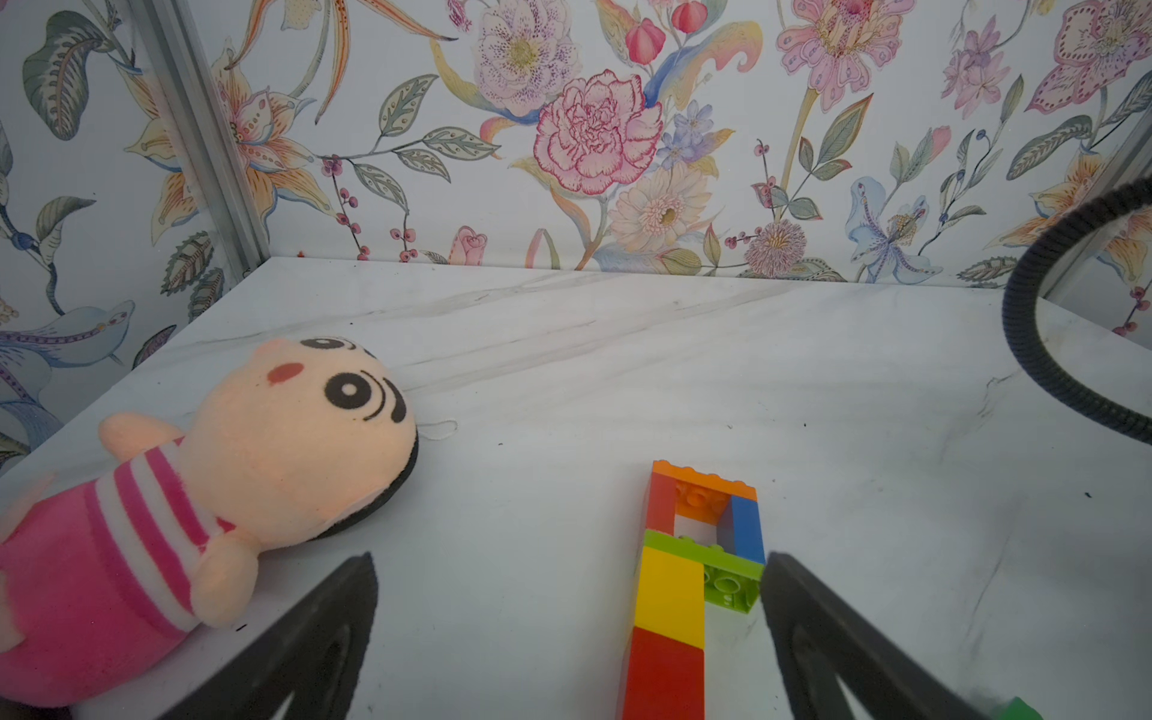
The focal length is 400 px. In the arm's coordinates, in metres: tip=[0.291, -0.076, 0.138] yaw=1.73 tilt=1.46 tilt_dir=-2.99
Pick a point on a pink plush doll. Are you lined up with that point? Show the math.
Pink plush doll: pixel (248, 448)
Spot straight below the gripper: below the picture
Error right in the picture ≈ -0.140 m
Error up in the picture ≈ 0.076 m
Picture right, in the arm's axes = (cos(yaw), sin(yaw)) = (cos(1.73), sin(1.73)) = (-0.159, 0.987)
Picture up, in the arm's axes = (-sin(yaw), cos(yaw)) = (-0.987, -0.159)
Move = error right × picture right + error up × picture up = -0.140 × (-0.159, 0.987) + 0.076 × (-0.987, -0.159) = (-0.053, -0.150) m
Target = tip + move = (0.291, -0.076) + (-0.053, -0.150) = (0.238, -0.226) m
Distance to move = √((-0.053)² + (-0.150)²) = 0.159 m
Lined up (within 0.02 m)? 0.159 ≥ 0.02, so no
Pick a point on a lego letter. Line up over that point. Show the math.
Lego letter: pixel (671, 591)
Spot straight below the gripper: below the picture
Error right in the picture ≈ 0.058 m
Error up in the picture ≈ 0.049 m
Picture right, in the arm's axes = (cos(yaw), sin(yaw)) = (cos(1.73), sin(1.73)) = (-0.159, 0.987)
Picture up, in the arm's axes = (-sin(yaw), cos(yaw)) = (-0.987, -0.159)
Move = error right × picture right + error up × picture up = 0.058 × (-0.159, 0.987) + 0.049 × (-0.987, -0.159) = (-0.058, 0.049) m
Target = tip + move = (0.291, -0.076) + (-0.058, 0.049) = (0.233, -0.027) m
Distance to move = √((-0.058)² + 0.049²) = 0.076 m
Lined up before moving (within 0.02 m)? 0.076 ≥ 0.02, so no
